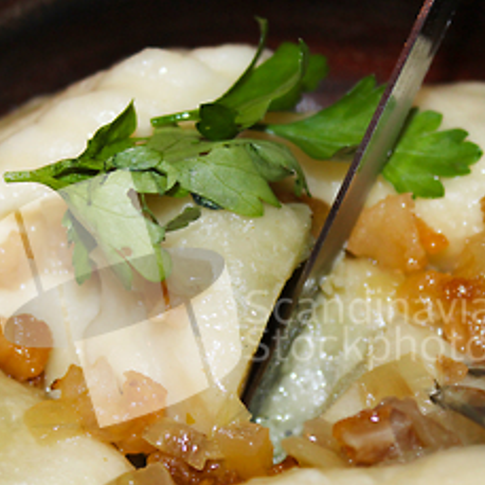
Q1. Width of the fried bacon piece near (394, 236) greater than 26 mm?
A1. nope

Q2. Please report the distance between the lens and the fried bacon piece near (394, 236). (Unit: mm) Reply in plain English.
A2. Looks like 137 mm.

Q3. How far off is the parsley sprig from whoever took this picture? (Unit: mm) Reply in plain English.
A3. 127 mm.

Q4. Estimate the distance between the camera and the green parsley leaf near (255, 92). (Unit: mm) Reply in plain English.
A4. It's about 140 mm away.

